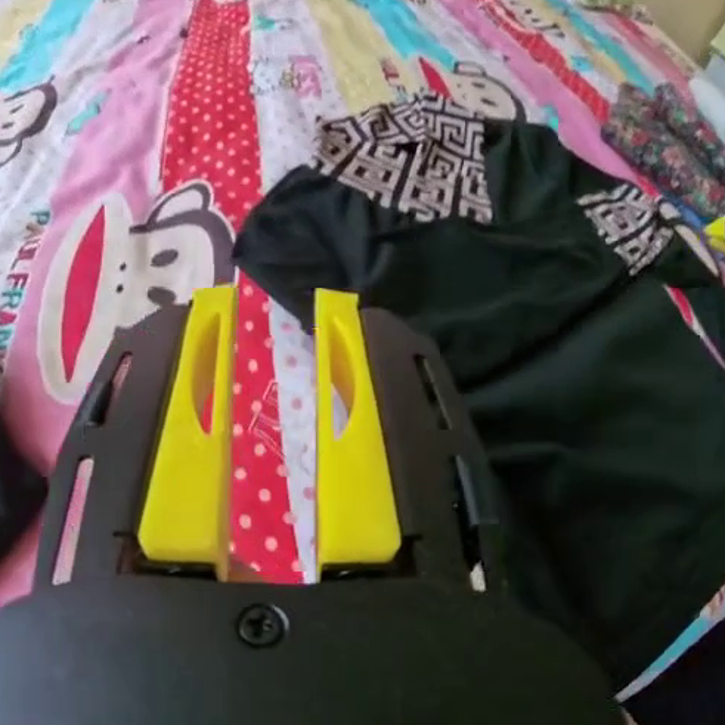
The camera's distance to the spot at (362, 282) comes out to 307 mm.
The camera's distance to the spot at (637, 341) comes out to 320 mm.
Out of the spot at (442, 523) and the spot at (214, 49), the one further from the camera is the spot at (214, 49).
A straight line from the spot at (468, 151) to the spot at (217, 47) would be 374 mm long.
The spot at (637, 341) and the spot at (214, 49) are 608 mm apart.
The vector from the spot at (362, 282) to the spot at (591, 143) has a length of 462 mm.
